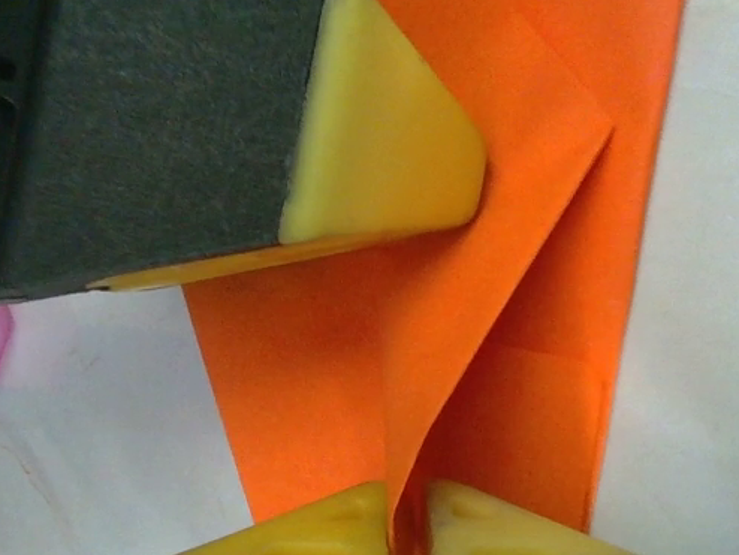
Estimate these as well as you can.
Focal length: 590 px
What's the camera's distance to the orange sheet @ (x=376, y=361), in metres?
0.111m.
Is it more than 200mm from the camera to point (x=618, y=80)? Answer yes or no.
No.
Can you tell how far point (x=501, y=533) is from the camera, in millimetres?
71mm.
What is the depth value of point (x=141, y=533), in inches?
6.3in.
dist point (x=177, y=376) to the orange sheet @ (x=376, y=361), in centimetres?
7.3cm.
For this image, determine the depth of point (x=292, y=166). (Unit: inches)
2.8in.
